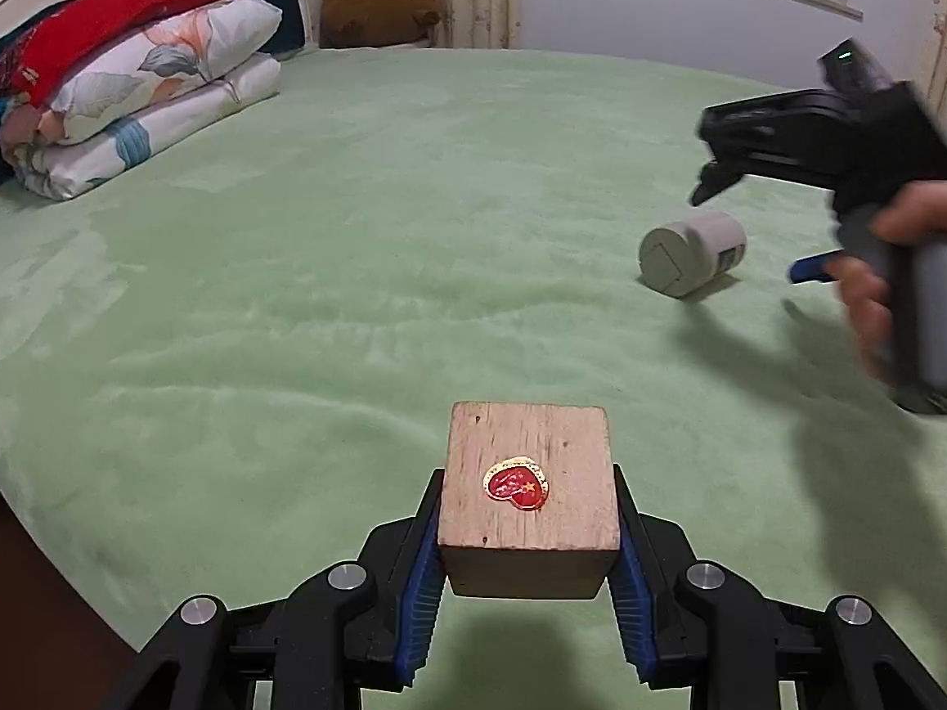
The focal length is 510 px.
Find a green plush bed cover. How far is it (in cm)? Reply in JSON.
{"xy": [379, 288], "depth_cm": 32.9}
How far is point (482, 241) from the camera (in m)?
0.384
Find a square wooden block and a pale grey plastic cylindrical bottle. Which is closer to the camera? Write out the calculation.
Square wooden block: pixel (531, 498), depth ≈ 9.6 cm
Pale grey plastic cylindrical bottle: pixel (693, 252), depth ≈ 30.3 cm
Depths: 9.6 < 30.3
Closer to the camera: square wooden block
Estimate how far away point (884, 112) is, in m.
0.146
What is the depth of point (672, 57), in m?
1.864
